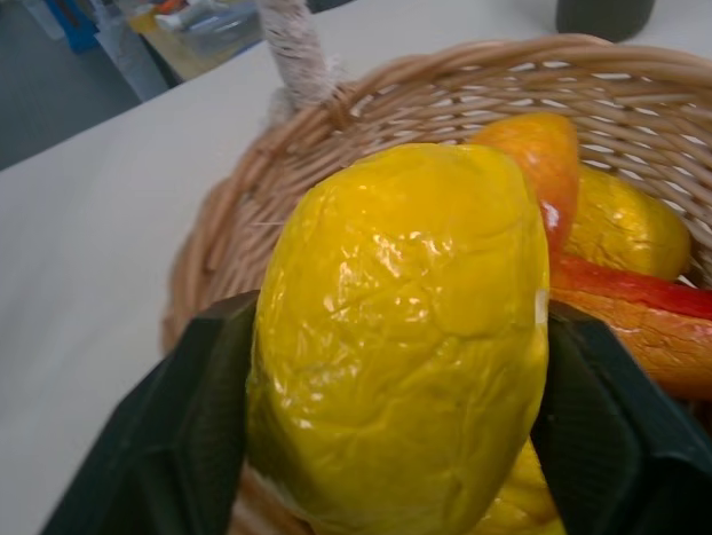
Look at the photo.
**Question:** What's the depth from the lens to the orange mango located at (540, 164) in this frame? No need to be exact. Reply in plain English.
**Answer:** Seen from the camera, the orange mango located at (540, 164) lies at a depth of 161 millimeters.

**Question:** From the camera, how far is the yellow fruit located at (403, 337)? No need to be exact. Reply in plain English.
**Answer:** The yellow fruit located at (403, 337) is at a depth of 67 millimeters.

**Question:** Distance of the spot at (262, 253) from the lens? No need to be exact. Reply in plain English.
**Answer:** Judging by eye, the spot at (262, 253) is 177 millimeters from the camera.

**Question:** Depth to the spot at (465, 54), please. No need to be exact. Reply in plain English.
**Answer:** The camera is separated from the spot at (465, 54) by 185 millimeters.

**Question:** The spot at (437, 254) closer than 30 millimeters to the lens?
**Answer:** No

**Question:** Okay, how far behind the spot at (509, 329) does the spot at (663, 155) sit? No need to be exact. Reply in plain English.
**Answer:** Along the optical axis, the spot at (663, 155) lies beyond the spot at (509, 329) by 106 millimeters.

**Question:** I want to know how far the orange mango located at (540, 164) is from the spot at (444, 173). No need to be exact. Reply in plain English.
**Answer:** The real-world distance between the orange mango located at (540, 164) and the spot at (444, 173) is approximately 100 millimeters.

